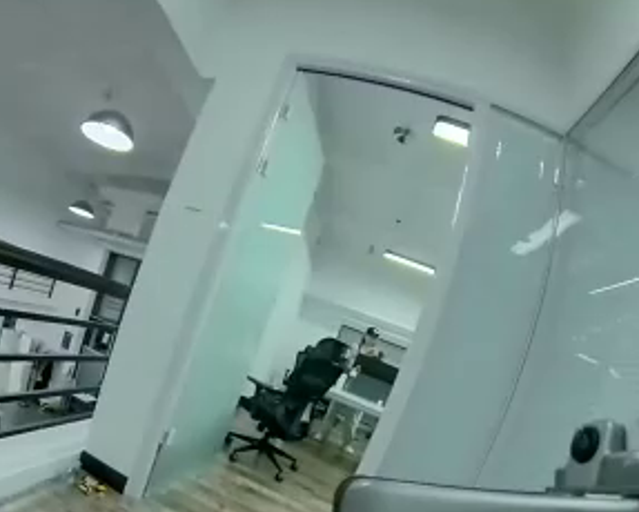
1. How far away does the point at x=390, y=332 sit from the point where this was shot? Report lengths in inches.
203.4
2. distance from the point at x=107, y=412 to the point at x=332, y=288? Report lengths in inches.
168.8
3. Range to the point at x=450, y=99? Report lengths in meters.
1.740
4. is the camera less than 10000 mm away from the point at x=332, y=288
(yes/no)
Yes
